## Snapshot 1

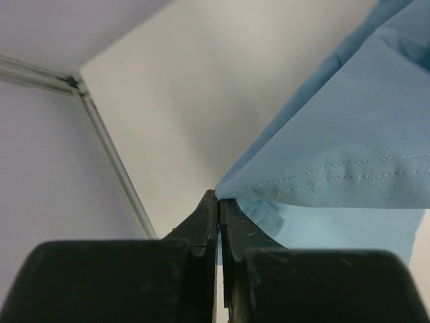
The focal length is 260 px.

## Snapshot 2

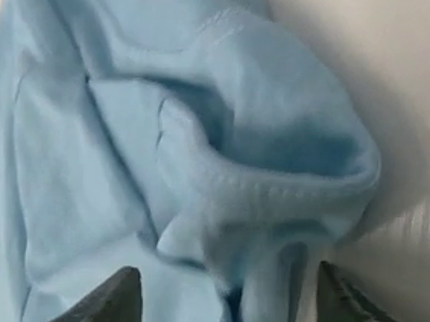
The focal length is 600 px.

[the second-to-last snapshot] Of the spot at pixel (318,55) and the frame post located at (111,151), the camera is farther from the frame post located at (111,151).
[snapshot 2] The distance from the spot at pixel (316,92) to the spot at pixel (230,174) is 1 inch.
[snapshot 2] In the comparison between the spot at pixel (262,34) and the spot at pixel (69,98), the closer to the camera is the spot at pixel (262,34).
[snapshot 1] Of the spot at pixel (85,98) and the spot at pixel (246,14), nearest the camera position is the spot at pixel (246,14).
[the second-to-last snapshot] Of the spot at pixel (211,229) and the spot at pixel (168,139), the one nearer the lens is the spot at pixel (211,229).
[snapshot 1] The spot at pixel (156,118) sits 20 inches from the camera.
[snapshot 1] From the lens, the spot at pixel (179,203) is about 20 inches away.
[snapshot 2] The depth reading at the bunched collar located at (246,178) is 5 inches.
